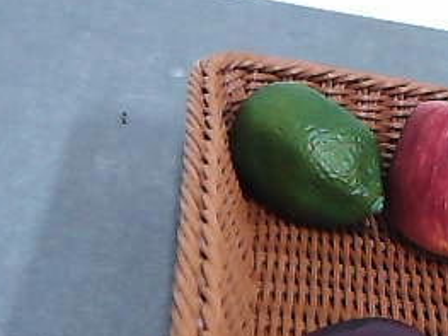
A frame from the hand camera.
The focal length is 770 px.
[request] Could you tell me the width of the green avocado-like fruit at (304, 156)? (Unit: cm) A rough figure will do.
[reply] roughly 8 cm
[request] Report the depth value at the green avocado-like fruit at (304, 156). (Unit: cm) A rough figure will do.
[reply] Depth: 35 cm.
